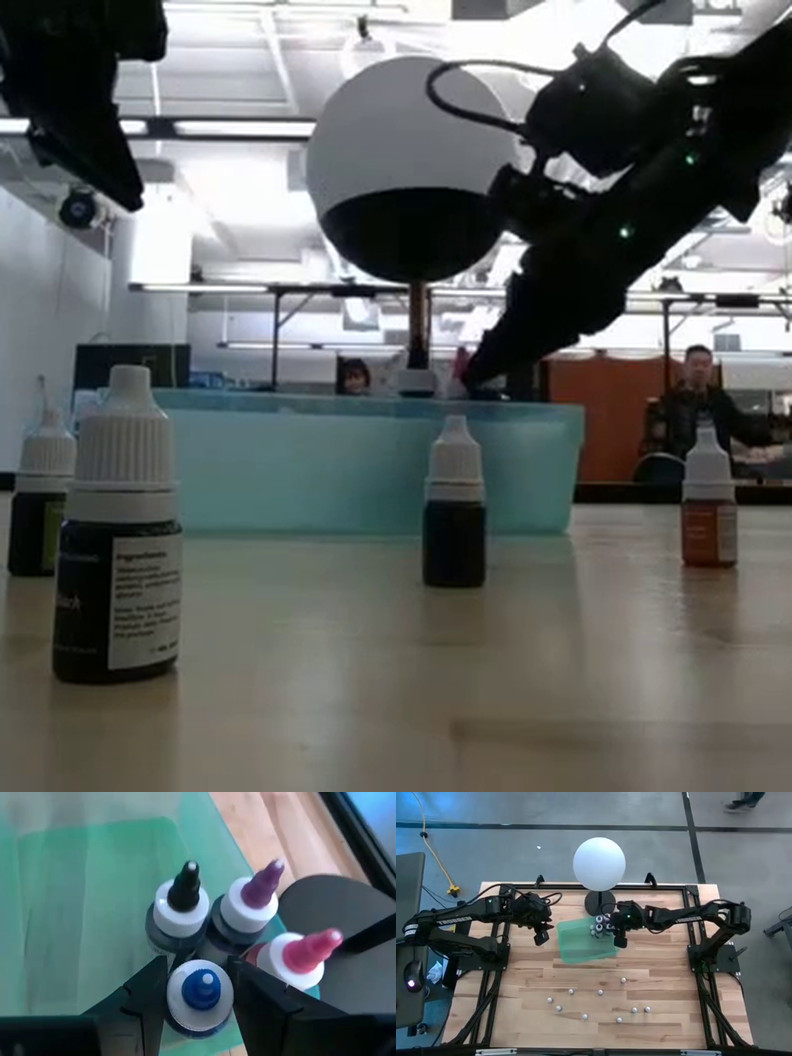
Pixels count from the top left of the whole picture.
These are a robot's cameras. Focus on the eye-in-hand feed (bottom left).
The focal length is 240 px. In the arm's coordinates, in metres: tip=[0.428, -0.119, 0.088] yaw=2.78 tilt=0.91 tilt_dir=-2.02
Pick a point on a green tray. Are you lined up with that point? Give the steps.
Green tray: pixel (47, 901)
Spot straight below the gripper: (176, 1008)
Offset right in the picture ≈ -0.117 m
Offset up in the picture ≈ 0.087 m
Picture right, in the arm's axes = (cos(yaw), sin(yaw)) = (cos(2.78), sin(2.78)) = (-0.935, 0.354)
Picture up, in the arm's axes = (-sin(yaw), cos(yaw)) = (-0.354, -0.935)
Move = offset right * picture right + offset up * picture up = -0.117 * (-0.935, 0.354) + 0.087 * (-0.354, -0.935) = (0.079, -0.123) m
Goal = tip + move = (0.428, -0.119) + (0.079, -0.123) = (0.507, -0.242) m
Distance to move = sqrt(0.079^2 + (-0.123)^2) = 0.146 m
Lined up (within 0.02 m)? 0.146 >= 0.02, so no
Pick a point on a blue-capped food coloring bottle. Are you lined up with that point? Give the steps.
Blue-capped food coloring bottle: pixel (199, 992)
Spot straight below the gripper: (176, 1008)
Offset right in the picture ≈ -0.005 m (as if seen from straight overhead; perspective puts the point's pixel right of the landing spot)
Offset up in the picture ≈ -0.018 m (as if seen from straight overhead; perspective puts the point's pixel above the landing spot)
Picture right, in the arm's axes = (cos(yaw), sin(yaw)) = (cos(2.78), sin(2.78)) = (-0.935, 0.354)
Picture up, in the arm's axes = (-sin(yaw), cos(yaw)) = (-0.354, -0.935)
Move = offset right * picture right + offset up * picture up = -0.005 * (-0.935, 0.354) + (-0.018) * (-0.354, -0.935) = (0.011, 0.015) m
Goal = tip + move = (0.428, -0.119) + (0.011, 0.015) = (0.439, -0.104) m
Distance to move = sqrt(0.011^2 + 0.015^2) = 0.019 m
Lined up (within 0.02 m)? 0.019 < 0.02, so yes
